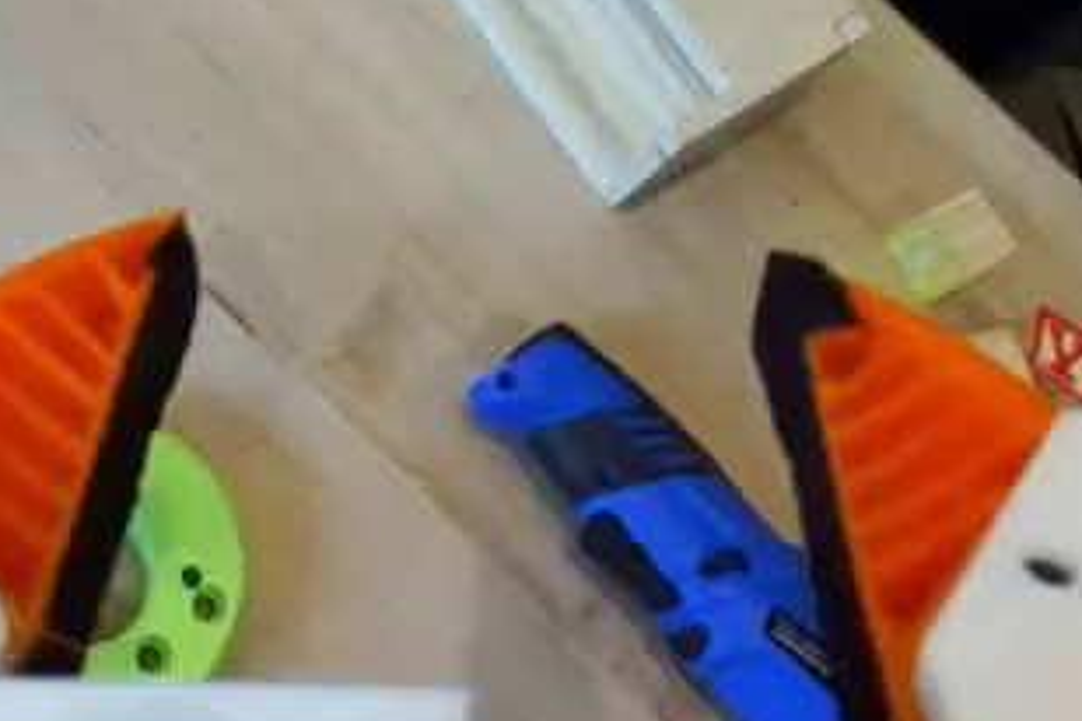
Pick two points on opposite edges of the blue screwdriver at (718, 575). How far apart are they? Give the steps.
Actual size: about 4.5 cm
Edges: (655, 628), (771, 533)
Size in pixels = sqrt((771 - 655)^2 + (628 - 533)^2) = 150 px
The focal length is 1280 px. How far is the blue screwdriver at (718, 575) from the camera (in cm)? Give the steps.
Distance = focal length * actual size / size in pixels = 1280 * 4.5 / 150 = 38.4 cm
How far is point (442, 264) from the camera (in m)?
0.43
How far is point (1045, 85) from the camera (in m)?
1.80
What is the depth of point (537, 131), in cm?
47.0
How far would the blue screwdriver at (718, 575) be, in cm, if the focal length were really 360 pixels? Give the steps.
Distance = focal length * actual size / size in pixels = 360 * 4.5 / 150 = 10.8 cm
